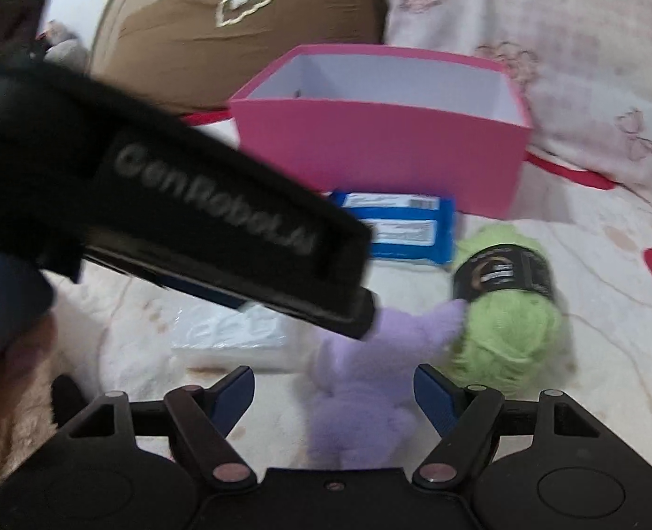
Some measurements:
<question>From this vantage point, how far off is the point at 70,318?</question>
<answer>27.2cm from the camera.</answer>
<question>If you measured from the camera, would the point at 140,495 or the point at 284,72 be closer?</question>
<answer>Going with the point at 140,495.</answer>
<question>Looking at this photo, what's the depth of the point at 559,90?</question>
<answer>Roughly 36.0cm from the viewpoint.</answer>
<question>Between the point at 616,293 and the point at 511,246, what's closest to the camera?</question>
<answer>Going with the point at 511,246.</answer>
<question>What distance is the point at 278,330 from the camera at?</question>
<answer>It's 22.7cm away.</answer>
